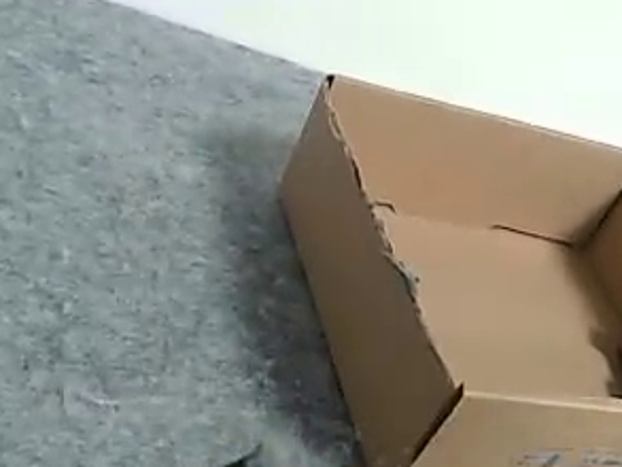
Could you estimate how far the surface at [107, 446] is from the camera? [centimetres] 24.9 centimetres
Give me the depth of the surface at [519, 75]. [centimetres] 49.3 centimetres
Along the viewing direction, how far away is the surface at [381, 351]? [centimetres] 28.2 centimetres
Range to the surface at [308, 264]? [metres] 0.342 metres
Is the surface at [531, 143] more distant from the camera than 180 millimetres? yes
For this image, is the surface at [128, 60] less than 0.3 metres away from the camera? no
